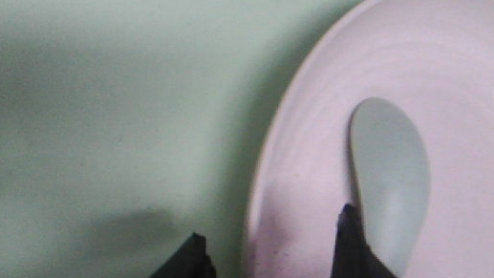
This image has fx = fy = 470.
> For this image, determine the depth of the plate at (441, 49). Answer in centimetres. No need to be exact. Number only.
21
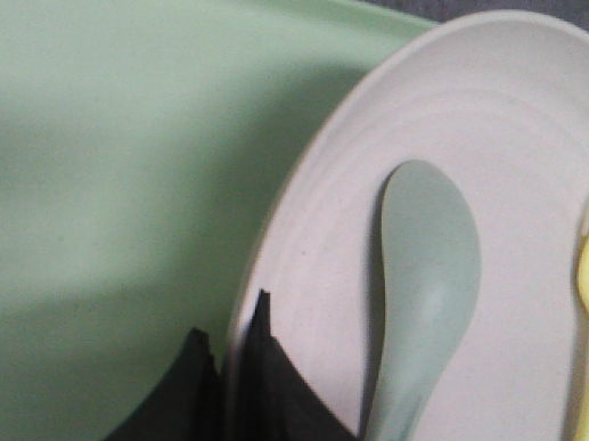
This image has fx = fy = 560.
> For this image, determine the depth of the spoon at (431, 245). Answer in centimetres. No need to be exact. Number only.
18
